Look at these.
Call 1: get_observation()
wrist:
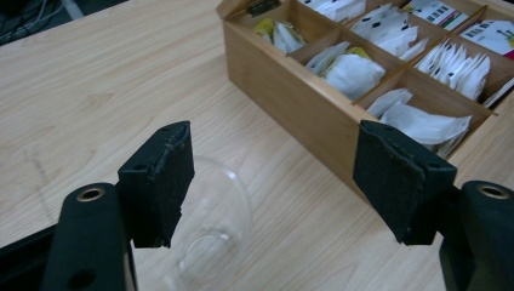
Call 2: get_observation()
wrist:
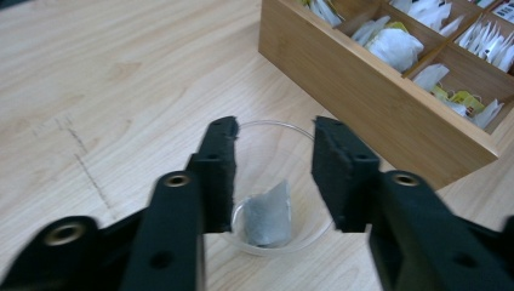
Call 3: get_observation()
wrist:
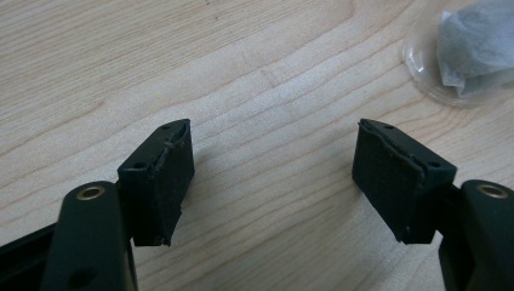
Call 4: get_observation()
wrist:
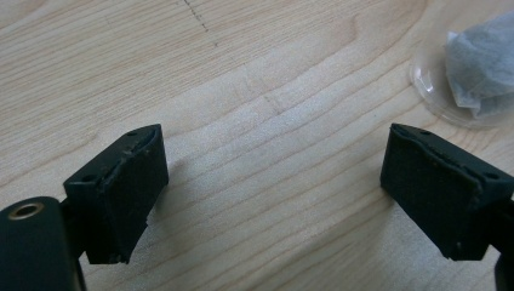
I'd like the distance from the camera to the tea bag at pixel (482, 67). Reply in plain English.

0.098 metres, roughly.

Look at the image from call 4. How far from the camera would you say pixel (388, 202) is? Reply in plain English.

Looks like 0.097 metres.

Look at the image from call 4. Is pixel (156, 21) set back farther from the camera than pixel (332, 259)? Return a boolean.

True

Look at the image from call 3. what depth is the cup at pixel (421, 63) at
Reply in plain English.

Looks like 0.121 metres.

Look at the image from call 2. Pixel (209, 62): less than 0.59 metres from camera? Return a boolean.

True

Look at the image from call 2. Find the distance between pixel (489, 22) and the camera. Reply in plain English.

That's 0.235 metres.

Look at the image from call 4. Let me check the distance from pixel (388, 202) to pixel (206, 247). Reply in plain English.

Around 0.068 metres, point to point.

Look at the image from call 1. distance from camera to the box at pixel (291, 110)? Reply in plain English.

It's about 0.238 metres away.

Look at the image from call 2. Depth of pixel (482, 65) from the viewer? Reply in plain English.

Estimated at 0.212 metres.

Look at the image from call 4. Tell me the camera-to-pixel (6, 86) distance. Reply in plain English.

0.114 metres.

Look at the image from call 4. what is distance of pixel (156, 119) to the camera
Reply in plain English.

0.108 metres from the camera.

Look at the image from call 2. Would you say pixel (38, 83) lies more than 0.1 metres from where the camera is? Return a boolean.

True

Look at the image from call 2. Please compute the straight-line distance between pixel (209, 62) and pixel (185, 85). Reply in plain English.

The distance is about 0.042 metres.

